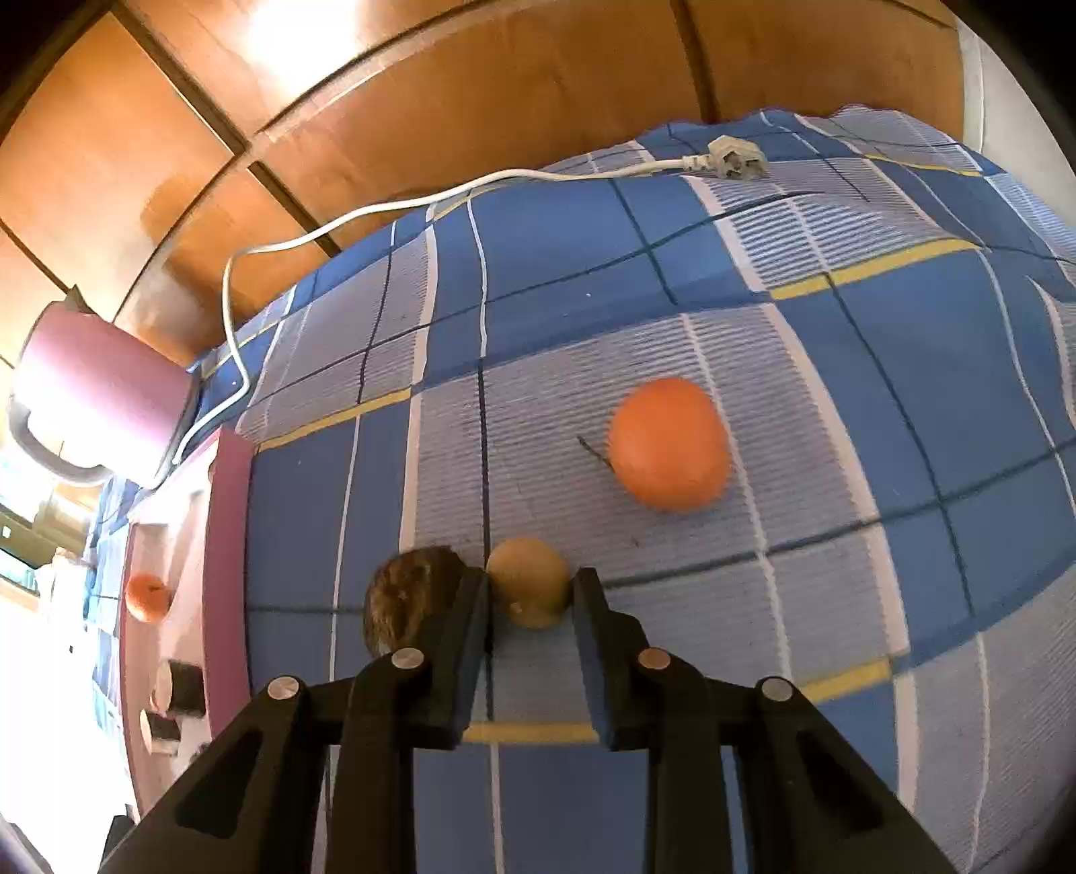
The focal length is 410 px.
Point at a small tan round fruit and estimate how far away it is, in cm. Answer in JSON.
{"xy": [528, 586], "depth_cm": 11.6}
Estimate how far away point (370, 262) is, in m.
0.286
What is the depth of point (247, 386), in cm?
27.8
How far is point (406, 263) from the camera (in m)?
0.262
